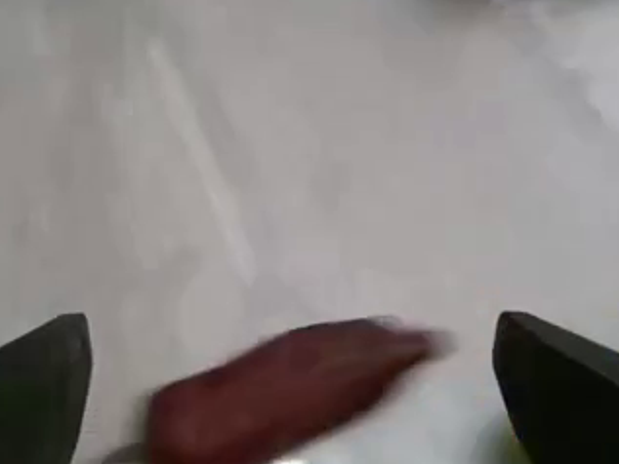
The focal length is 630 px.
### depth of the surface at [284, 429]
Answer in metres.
0.230 m

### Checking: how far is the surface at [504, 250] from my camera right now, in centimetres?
32.6 cm

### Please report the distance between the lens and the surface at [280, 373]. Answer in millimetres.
232 mm

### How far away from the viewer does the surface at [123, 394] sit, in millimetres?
245 mm

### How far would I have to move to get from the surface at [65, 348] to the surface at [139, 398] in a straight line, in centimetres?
16.8 cm

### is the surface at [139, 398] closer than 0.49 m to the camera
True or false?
true

